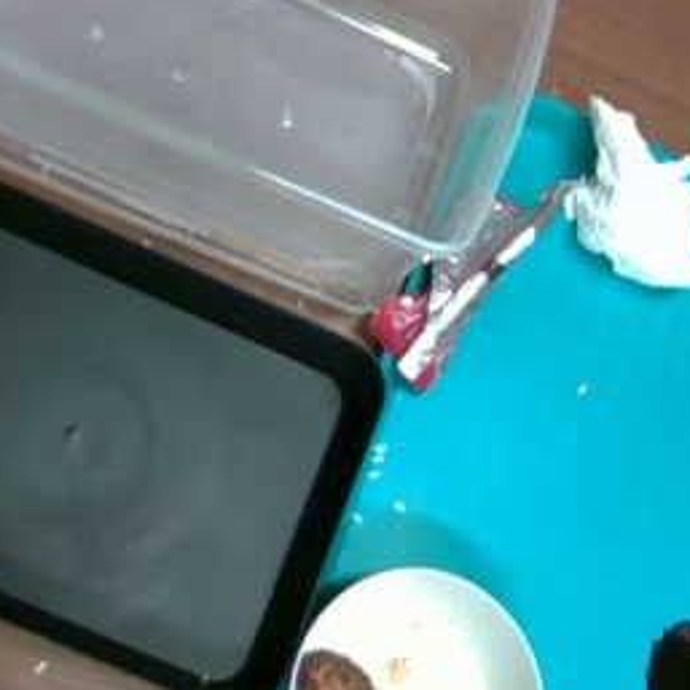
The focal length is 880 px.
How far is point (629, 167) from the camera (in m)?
0.484
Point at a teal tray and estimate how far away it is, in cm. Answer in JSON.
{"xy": [653, 503], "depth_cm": 48.3}
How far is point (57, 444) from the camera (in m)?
0.430
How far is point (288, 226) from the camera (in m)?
0.419
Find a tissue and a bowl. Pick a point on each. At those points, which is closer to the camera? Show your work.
Tissue: at (629, 208), depth: about 48.7 cm
Bowl: at (414, 610), depth: about 43.5 cm
Compare the depths: 43.5 < 48.7
Closer: bowl
